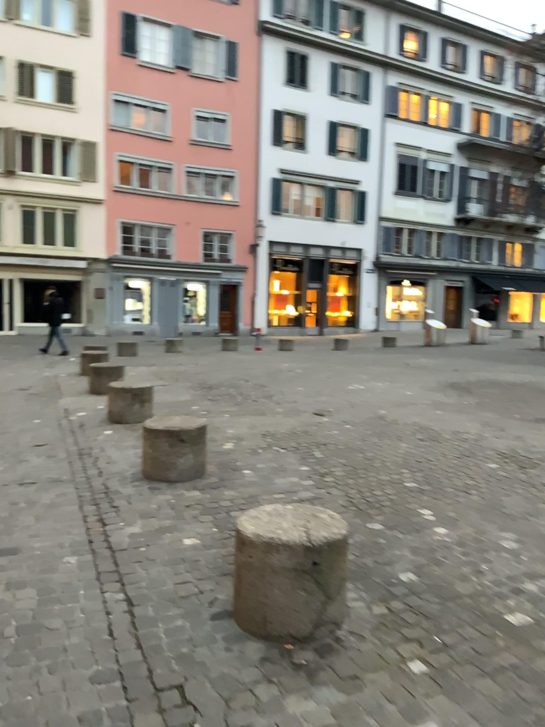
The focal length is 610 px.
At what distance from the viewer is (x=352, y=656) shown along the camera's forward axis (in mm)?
2277

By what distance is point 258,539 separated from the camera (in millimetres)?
2438

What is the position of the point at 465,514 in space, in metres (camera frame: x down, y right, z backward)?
(0.99, 1.22, -3.81)

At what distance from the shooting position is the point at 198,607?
2607 millimetres

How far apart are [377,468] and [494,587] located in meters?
1.84

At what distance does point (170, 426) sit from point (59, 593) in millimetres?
1864

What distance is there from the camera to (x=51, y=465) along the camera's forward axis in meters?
4.43

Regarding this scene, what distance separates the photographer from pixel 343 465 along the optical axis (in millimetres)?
4691

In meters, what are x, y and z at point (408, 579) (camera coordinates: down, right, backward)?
(1.07, 0.66, -2.91)

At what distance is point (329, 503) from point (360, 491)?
11.9 inches

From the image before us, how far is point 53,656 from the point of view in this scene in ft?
7.33

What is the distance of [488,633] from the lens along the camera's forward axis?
2469 millimetres

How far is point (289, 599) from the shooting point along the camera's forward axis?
7.73 ft

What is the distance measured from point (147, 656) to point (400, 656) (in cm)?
95

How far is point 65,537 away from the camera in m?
3.28

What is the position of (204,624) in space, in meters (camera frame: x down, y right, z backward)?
(1.10, -0.27, -2.47)

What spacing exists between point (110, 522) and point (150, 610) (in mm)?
1044
